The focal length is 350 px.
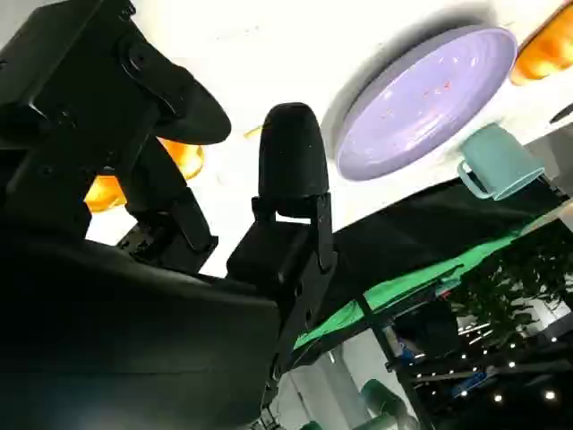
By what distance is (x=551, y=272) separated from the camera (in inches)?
132.42

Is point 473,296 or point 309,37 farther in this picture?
point 473,296

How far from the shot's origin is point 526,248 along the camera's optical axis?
3513mm

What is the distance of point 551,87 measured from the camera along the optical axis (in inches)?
19.70

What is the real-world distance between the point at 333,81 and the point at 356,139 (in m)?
0.092

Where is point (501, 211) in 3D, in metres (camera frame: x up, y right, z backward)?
(0.019, 0.627, -1.016)

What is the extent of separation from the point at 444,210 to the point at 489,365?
5.632 meters

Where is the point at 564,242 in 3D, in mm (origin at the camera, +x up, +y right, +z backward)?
(-223, 2589, -3236)

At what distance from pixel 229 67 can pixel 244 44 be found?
1.8 cm

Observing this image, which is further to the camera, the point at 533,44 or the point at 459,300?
the point at 459,300

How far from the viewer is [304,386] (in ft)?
7.629

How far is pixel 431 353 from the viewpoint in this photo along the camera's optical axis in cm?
303.5

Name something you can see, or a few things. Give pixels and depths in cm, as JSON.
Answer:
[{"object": "plate", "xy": [422, 99], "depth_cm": 35.7}, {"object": "teal mug", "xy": [502, 161], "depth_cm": 49.4}]

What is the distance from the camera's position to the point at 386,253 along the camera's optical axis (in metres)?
0.905

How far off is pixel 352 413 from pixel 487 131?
2129mm

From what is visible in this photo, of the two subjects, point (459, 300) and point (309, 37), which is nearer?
point (309, 37)

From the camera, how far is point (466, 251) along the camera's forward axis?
96.8 cm

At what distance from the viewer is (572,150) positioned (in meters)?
1.711
